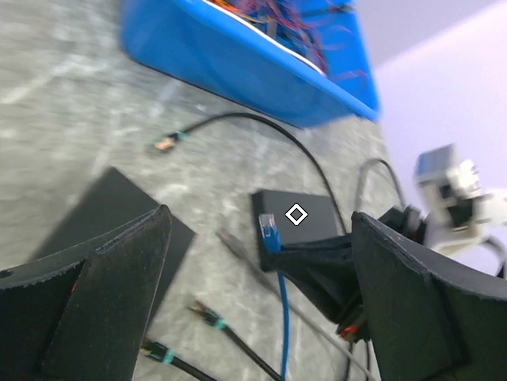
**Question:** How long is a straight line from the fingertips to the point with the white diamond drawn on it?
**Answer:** ~30.2 centimeters.

